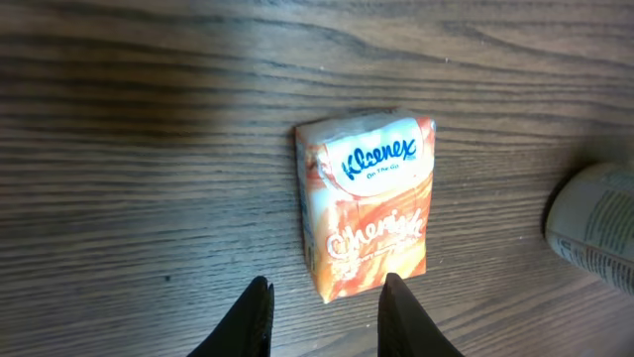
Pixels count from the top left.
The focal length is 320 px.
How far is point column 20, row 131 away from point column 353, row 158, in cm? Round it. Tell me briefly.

Looks like 11 cm.

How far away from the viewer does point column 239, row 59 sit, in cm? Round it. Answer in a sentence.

The depth is 12 cm.

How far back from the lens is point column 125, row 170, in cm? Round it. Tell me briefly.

12 cm or so.

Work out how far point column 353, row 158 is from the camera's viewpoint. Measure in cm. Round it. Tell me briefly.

Maybe 11 cm.

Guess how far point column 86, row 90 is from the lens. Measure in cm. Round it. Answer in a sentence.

The camera is 10 cm from point column 86, row 90.

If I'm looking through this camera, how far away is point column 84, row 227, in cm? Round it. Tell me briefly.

Estimated at 12 cm.

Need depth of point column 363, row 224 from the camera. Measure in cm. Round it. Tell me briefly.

12 cm.

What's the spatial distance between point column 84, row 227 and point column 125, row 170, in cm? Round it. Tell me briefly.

Best guess: 3 cm.

